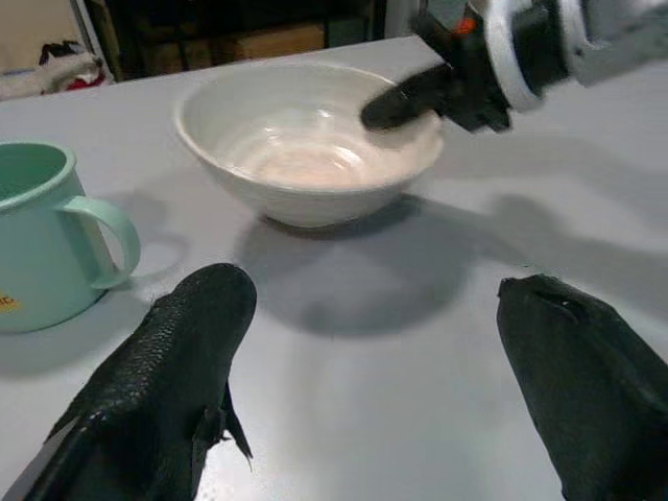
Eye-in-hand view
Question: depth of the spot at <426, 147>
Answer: About 26 cm

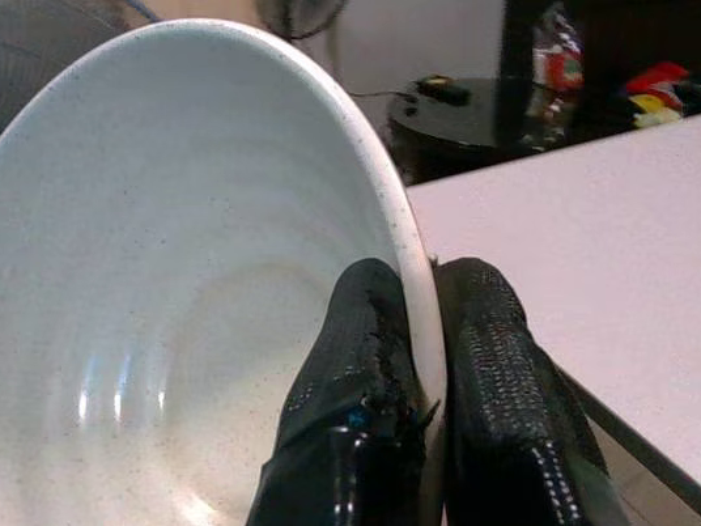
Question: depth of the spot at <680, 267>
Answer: About 39 cm

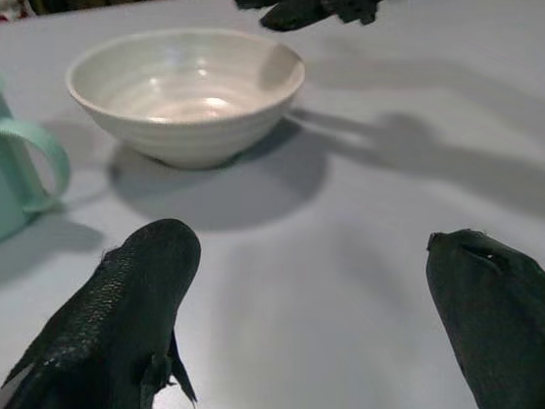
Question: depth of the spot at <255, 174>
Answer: About 28 cm

